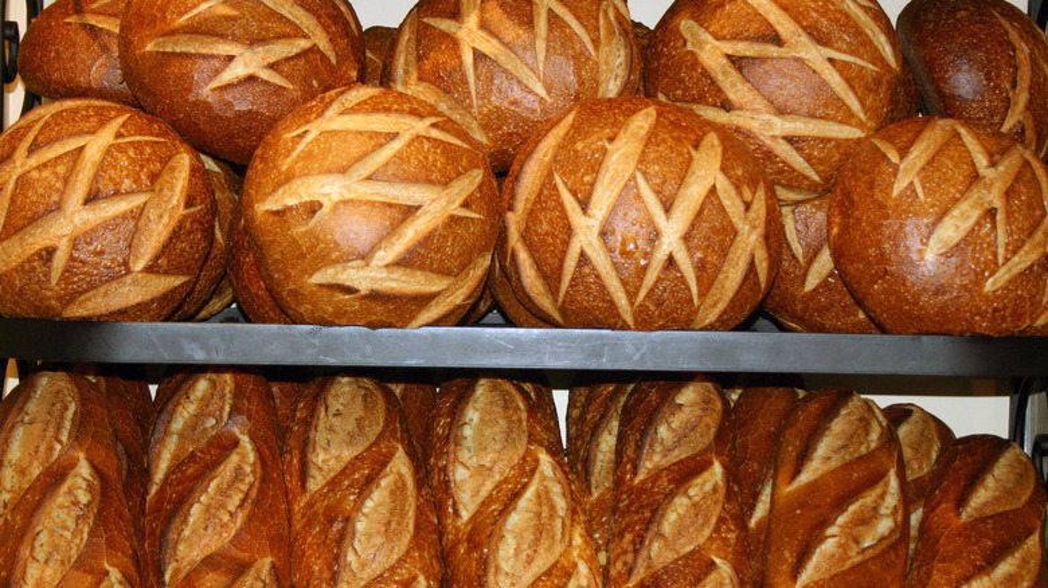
What's the round bread loaf seen at (636, 222)'s width (inches)? Number only.
Answer: 9.4
Depth of the round bread loaf seen at (636, 222) from the viewer (inches)? Number only.
Answer: 38.7
